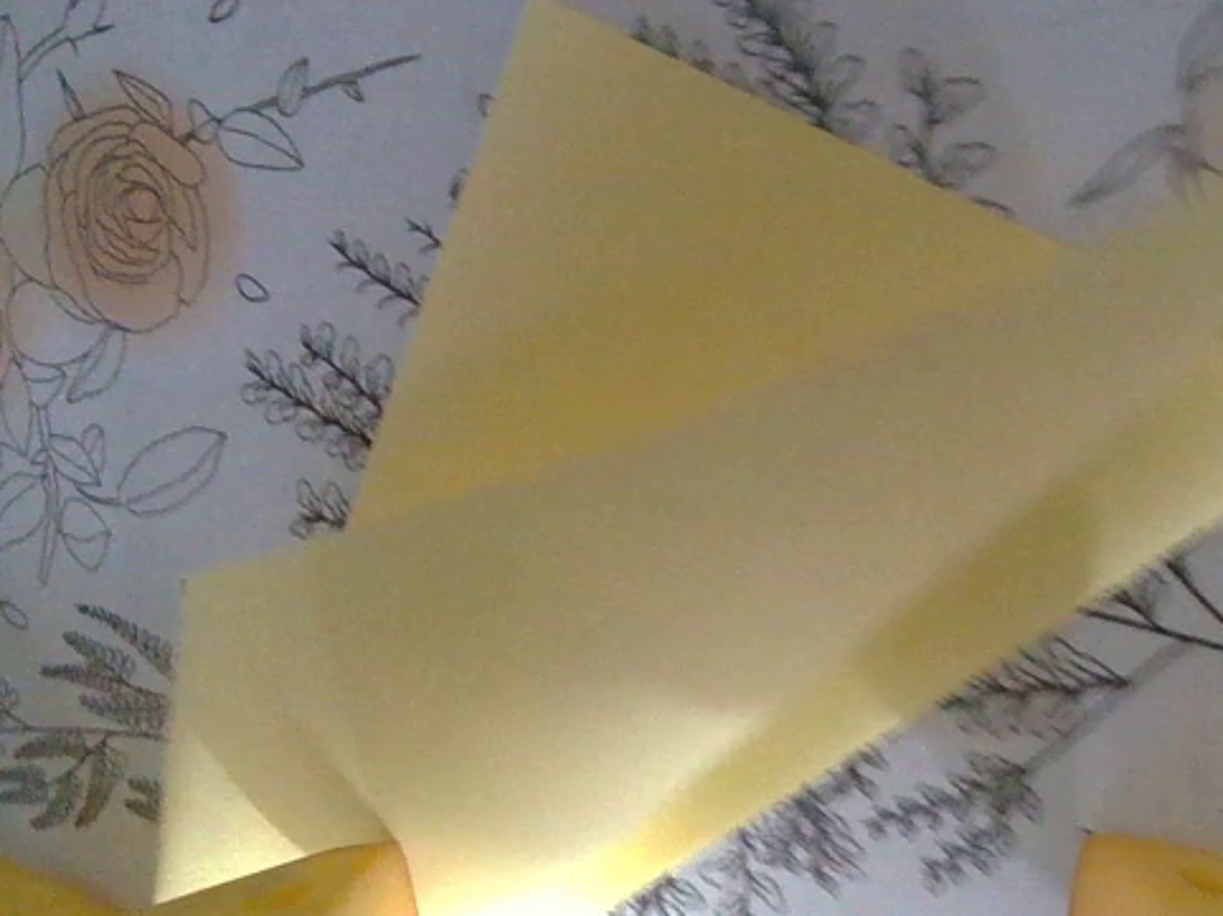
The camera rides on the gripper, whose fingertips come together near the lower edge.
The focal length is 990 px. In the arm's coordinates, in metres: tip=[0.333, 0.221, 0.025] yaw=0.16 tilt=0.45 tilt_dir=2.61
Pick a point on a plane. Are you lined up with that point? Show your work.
Plane: at (752, 539)
Where the gripper would land: (784, 831)
Gap right in the image ≈ 0.000 m
Gap up in the image ≈ 0.033 m
Image right, in the arm's axes = (cos(yaw), sin(yaw)) = (cos(0.16), sin(0.16)) = (0.987, 0.159)
Image up, in the arm's axes = (-sin(yaw), cos(yaw)) = (-0.159, 0.987)
Move = gap right · image right + gap up · image up = 0.000 · (0.987, 0.159) + 0.033 · (-0.159, 0.987) = (-0.005, 0.033) m
Goal = tip + move = (0.333, 0.221) + (-0.005, 0.033) = (0.328, 0.254) m
Length of the move = √((-0.005)² + 0.033²) = 0.033 m
Lined up (within 0.02 m)? 0.033 ≥ 0.02, so no
